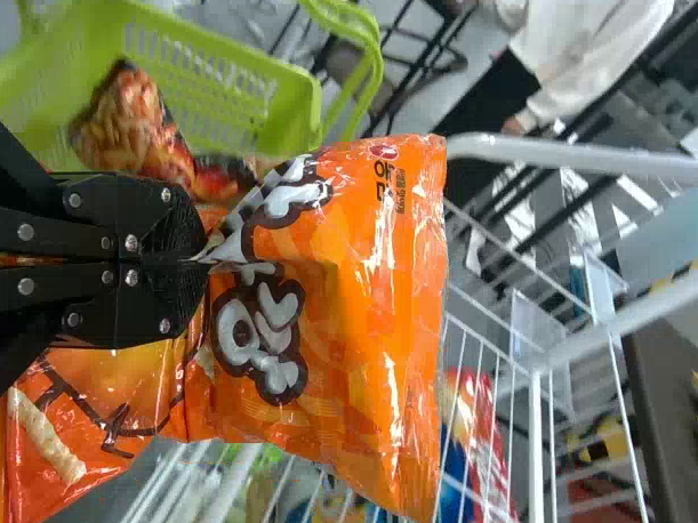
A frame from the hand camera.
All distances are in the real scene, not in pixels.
dist the spot at <532, 79> to the spot at <578, 85> - 7.7 in
distance from camera to the spot at <463, 505> - 14.4 in
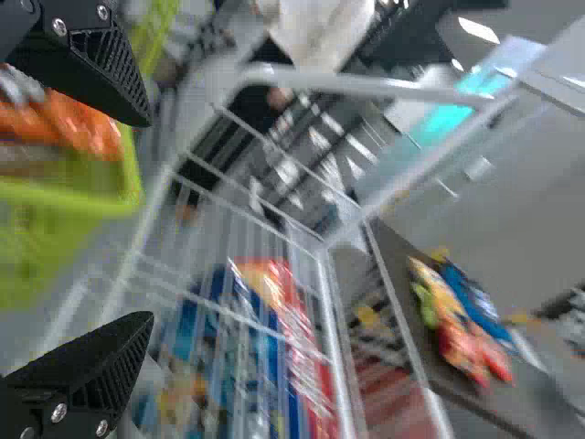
dist the spot at <143, 123> to the spot at <179, 126> - 94.8 in
distance from camera to the spot at <563, 415> - 155.5 in
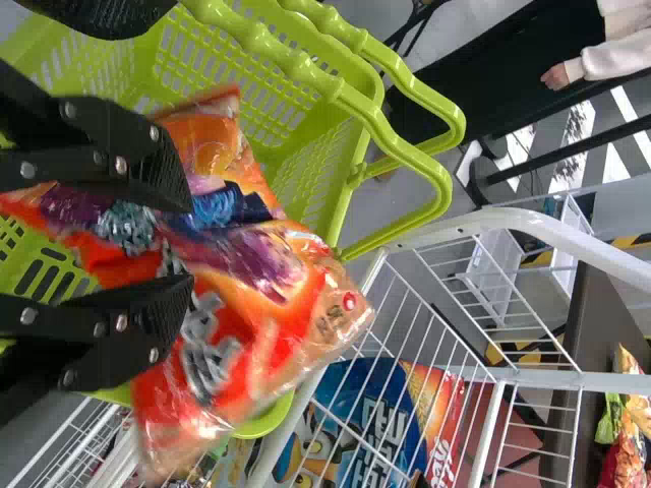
dist the spot at <382, 214> to the spot at <519, 83> - 28.6 in
distance from camera to the spot at <566, 143> - 129.6 in
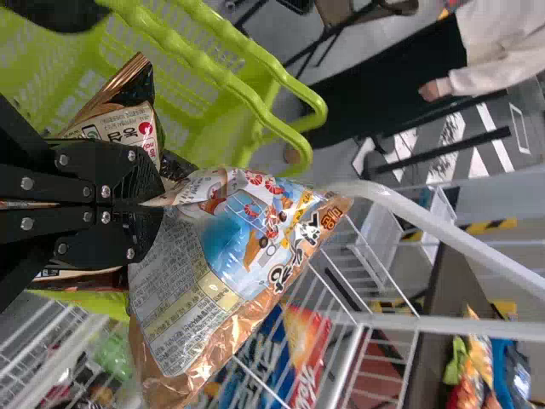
dist the spot at <186, 215> to the spot at <513, 357> - 64.8 in
distance from camera to the spot at <500, 217> - 80.5 in
